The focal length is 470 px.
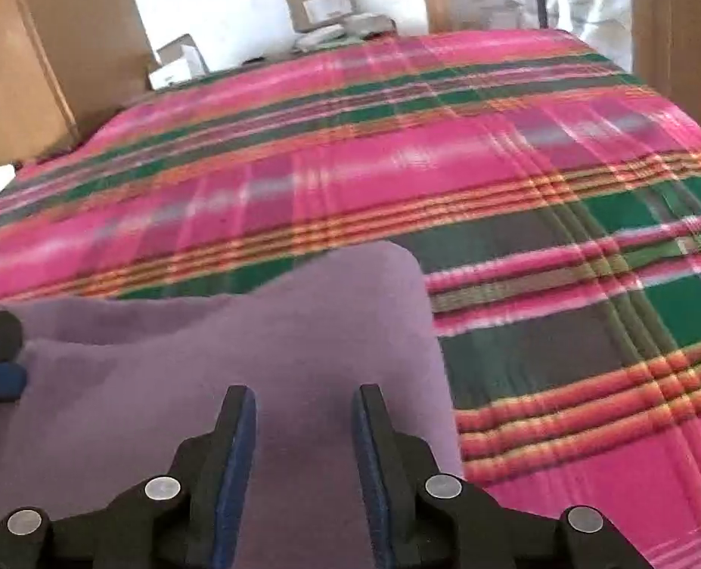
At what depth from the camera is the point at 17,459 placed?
0.148m

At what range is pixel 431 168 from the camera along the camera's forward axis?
28.9cm

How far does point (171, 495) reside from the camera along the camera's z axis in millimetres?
73

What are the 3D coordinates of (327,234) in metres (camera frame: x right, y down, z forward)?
(-0.012, -0.027, 0.256)

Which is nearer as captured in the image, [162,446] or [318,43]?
[162,446]

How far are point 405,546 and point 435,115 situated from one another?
1.115 feet

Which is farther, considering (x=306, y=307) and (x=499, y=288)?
(x=499, y=288)

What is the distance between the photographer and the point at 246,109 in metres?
0.450

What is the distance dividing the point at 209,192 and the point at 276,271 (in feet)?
0.406

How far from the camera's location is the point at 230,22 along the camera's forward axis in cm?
132.5

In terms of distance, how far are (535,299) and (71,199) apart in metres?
0.404

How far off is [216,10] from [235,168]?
4.250 feet

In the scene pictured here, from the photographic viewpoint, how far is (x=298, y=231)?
0.867 feet

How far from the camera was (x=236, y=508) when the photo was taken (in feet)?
0.262

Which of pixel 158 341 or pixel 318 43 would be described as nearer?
pixel 158 341

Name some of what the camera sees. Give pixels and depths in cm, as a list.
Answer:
- purple fleece garment (281,348): 14.5 cm
- bed (652,288): 18.1 cm

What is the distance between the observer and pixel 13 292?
28.3 centimetres

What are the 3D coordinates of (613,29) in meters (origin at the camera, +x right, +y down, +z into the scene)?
(1.069, -0.993, 1.427)
